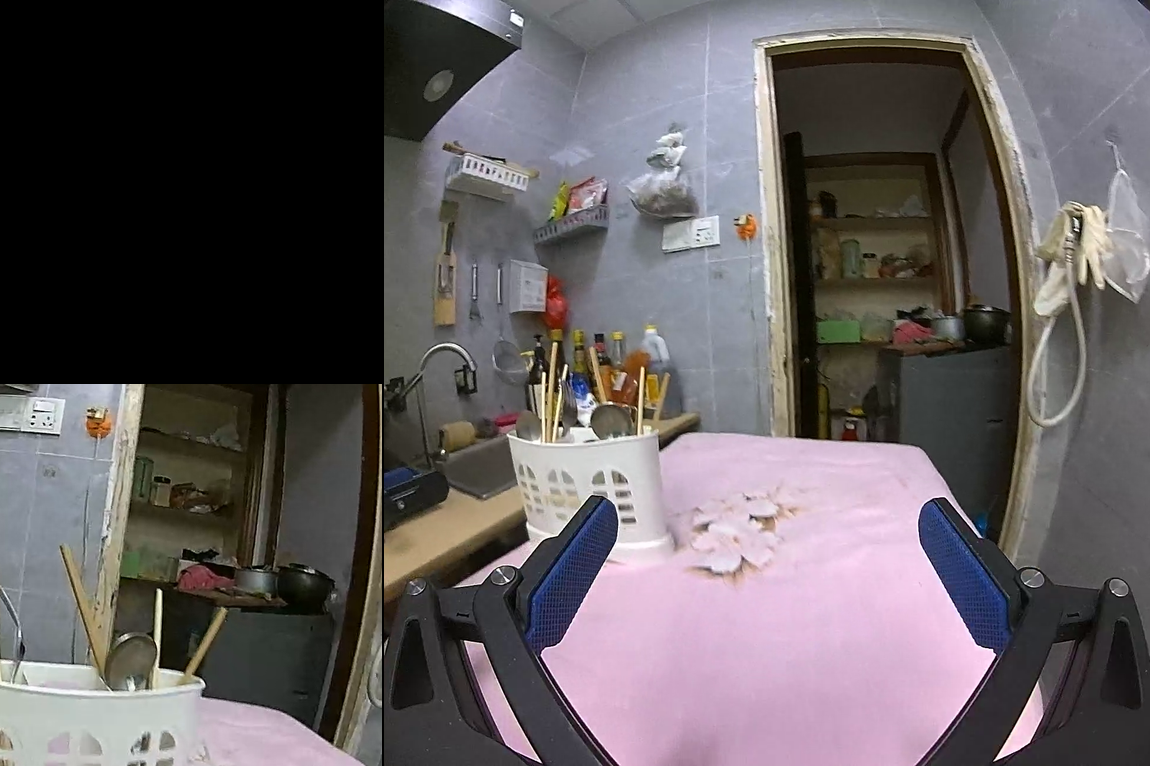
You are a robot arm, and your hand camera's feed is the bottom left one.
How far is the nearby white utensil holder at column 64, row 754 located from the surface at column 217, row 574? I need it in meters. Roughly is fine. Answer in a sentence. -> The real-world distance between the nearby white utensil holder at column 64, row 754 and the surface at column 217, row 574 is approximately 1.93 m.
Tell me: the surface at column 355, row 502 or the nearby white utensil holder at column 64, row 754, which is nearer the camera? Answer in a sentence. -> From the camera's viewpoint, the closer of the surface at column 355, row 502 and the nearby white utensil holder at column 64, row 754 is the nearby white utensil holder at column 64, row 754.
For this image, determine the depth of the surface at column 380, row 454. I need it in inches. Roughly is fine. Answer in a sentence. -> Along the camera's viewing axis, the surface at column 380, row 454 is 46 in out.
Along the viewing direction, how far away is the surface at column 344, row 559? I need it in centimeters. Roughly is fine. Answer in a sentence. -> The distance between the lens and the surface at column 344, row 559 is 155 cm.
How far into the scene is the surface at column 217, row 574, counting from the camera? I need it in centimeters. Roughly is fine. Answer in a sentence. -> The z-distance from the camera to the surface at column 217, row 574 is 215 cm.
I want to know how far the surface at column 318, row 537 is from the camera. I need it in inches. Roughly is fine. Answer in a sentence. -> The surface at column 318, row 537 has a depth from the camera of 69 in.
